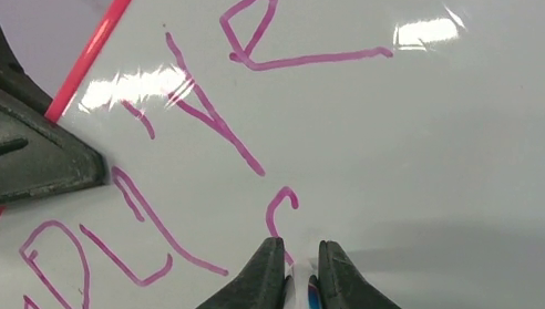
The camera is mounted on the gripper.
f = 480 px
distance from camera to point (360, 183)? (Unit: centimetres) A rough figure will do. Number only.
17
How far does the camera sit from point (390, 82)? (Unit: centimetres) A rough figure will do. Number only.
16
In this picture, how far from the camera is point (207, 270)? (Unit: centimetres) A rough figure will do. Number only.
19
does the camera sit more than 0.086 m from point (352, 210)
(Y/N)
Y
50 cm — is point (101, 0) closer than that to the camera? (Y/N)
N
